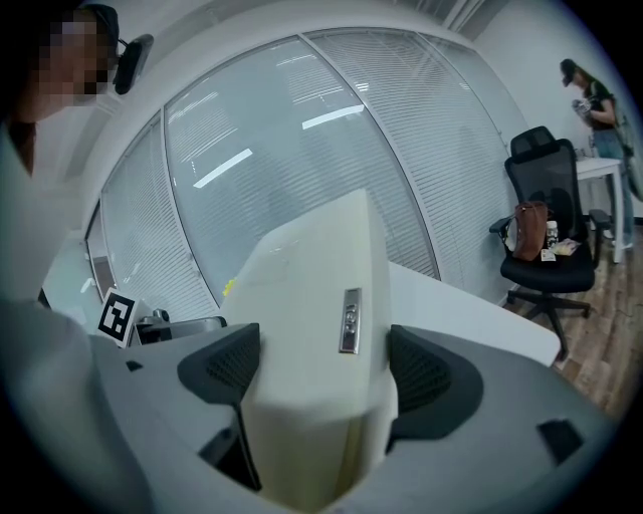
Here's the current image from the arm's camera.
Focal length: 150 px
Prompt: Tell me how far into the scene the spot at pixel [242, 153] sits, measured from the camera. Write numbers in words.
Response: fifty-eight centimetres

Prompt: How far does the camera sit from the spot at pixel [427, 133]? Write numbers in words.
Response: fifty-five centimetres

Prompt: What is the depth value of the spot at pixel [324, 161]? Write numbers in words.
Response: fifty-nine centimetres

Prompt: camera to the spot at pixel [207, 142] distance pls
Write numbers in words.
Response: fifty-six centimetres

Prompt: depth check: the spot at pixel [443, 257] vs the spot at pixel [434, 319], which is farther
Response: the spot at pixel [443, 257]

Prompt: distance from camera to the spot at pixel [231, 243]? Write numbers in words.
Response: sixty-three centimetres

